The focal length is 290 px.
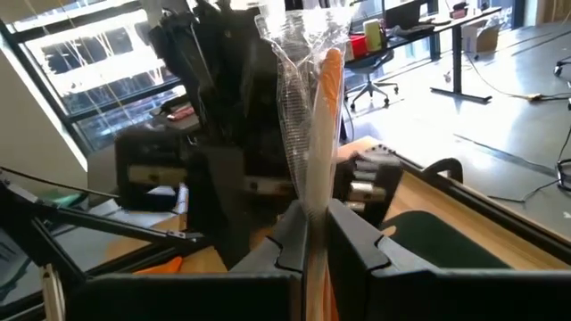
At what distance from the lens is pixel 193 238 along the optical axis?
1.993 feet

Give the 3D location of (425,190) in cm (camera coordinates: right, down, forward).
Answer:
(26.9, 6.0, 58.2)

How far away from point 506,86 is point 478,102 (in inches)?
16.34

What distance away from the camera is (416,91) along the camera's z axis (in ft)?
11.162

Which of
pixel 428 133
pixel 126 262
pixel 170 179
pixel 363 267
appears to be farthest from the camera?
pixel 428 133

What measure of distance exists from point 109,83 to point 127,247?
10.164 ft

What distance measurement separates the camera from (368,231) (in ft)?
0.253

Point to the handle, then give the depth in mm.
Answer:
(310,193), 93 mm

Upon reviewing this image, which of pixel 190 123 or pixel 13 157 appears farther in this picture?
pixel 13 157

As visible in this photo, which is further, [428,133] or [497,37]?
[497,37]

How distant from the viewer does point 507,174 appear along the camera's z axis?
177.8cm

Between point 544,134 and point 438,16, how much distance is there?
55.22 inches

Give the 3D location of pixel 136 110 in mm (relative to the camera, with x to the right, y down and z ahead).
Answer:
(-1774, -575, 3280)

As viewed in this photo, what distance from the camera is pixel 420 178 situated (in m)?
0.616

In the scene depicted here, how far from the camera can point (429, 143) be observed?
2339 mm

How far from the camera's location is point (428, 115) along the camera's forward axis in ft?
9.086

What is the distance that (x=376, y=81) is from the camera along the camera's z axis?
3682 mm

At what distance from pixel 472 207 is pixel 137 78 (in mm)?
3483
